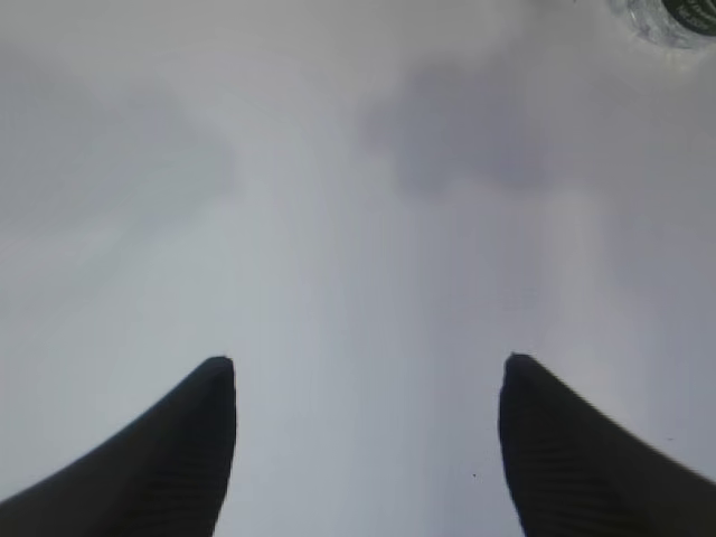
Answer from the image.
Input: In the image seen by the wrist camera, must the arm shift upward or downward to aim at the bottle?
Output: Up.
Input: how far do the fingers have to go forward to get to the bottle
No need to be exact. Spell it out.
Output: Seventeen centimetres.
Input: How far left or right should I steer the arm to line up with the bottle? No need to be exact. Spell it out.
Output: Right by fourteen centimetres.
